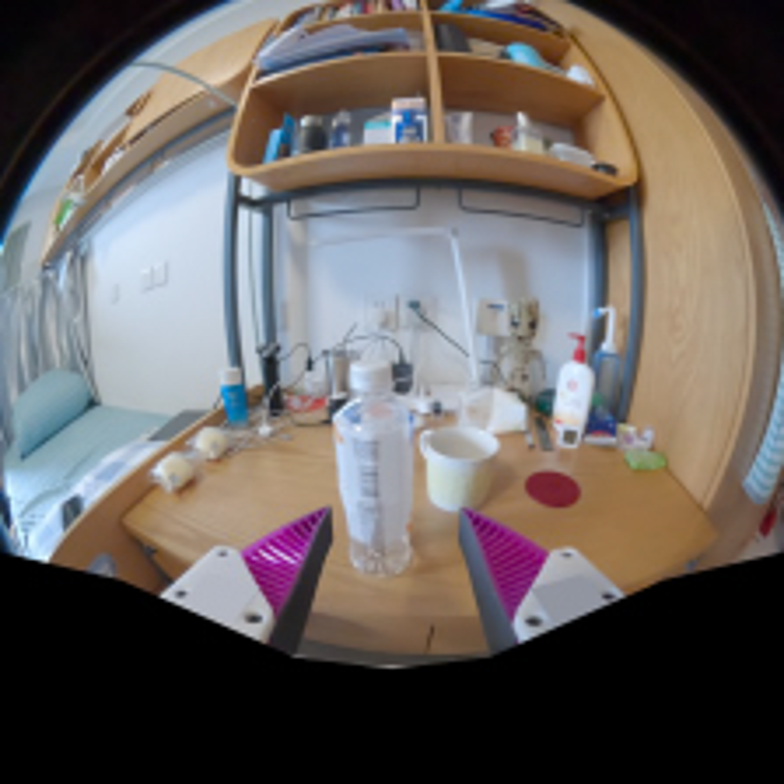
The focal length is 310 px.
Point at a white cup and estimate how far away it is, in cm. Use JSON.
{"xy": [460, 467], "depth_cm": 31.8}
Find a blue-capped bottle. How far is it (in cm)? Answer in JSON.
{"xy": [236, 397], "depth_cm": 52.6}
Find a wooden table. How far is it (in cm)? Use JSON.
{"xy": [218, 512], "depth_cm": 33.2}
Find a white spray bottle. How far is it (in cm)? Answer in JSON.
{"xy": [572, 386], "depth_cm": 49.1}
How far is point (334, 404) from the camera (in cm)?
59.3
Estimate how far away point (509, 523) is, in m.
0.323
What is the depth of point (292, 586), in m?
0.078
